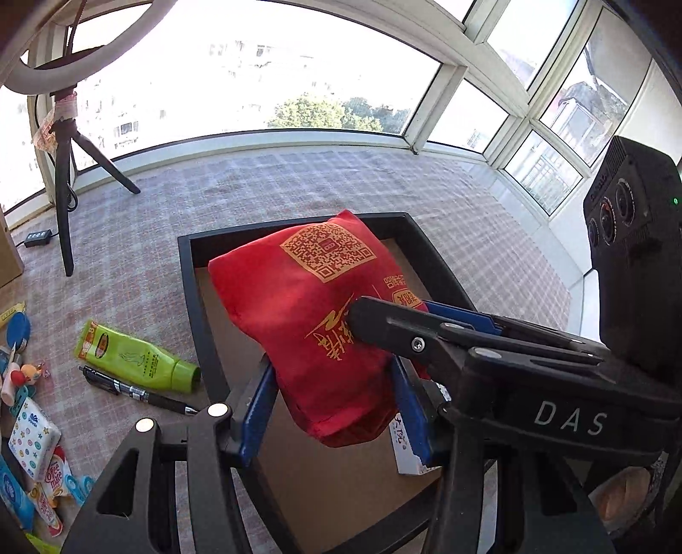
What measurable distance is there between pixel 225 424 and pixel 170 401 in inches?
6.62

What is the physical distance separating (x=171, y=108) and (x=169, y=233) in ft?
0.813

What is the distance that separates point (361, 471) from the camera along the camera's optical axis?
205mm

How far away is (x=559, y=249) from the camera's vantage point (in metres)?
0.821

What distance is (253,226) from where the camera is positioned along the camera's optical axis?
271 mm

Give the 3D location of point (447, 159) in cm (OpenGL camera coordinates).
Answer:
(39.8, 46.6, -80.1)

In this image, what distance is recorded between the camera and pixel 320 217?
0.316 metres

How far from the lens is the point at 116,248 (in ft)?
0.799

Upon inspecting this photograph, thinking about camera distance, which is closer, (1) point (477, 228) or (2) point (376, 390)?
(2) point (376, 390)

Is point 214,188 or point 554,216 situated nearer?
point 214,188

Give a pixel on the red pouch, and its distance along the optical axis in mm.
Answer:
(316, 315), 109 mm

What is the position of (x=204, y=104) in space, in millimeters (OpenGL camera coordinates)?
(-235, 329, -335)

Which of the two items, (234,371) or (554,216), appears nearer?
(234,371)

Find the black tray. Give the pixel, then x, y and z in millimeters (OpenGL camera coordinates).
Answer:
(188,281), at (-134, 6, -210)

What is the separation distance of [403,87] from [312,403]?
0.742 m

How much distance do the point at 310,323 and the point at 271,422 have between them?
154 millimetres

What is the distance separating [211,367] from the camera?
178mm

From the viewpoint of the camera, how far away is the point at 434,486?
8.08 inches

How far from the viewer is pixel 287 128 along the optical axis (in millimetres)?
487

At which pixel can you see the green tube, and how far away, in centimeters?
(132, 362), 18.1 centimeters
